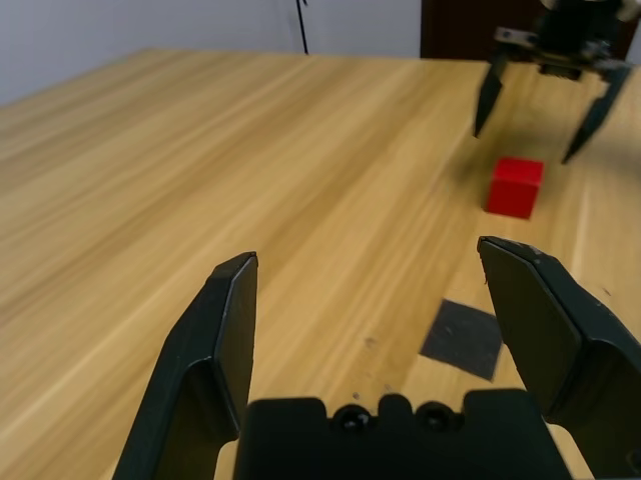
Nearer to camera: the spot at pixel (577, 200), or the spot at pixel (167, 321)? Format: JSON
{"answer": "spot at pixel (167, 321)"}
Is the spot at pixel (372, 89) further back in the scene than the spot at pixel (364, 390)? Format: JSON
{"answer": true}
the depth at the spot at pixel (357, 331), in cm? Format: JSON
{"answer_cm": 29.0}
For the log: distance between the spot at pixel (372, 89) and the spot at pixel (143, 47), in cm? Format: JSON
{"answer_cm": 67.9}
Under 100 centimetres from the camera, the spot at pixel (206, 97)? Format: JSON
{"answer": true}
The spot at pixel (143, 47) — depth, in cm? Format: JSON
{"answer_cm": 98.1}
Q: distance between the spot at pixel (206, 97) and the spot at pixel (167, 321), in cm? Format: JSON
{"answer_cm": 47.6}
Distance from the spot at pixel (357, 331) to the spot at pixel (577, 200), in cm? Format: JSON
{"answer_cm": 25.7}
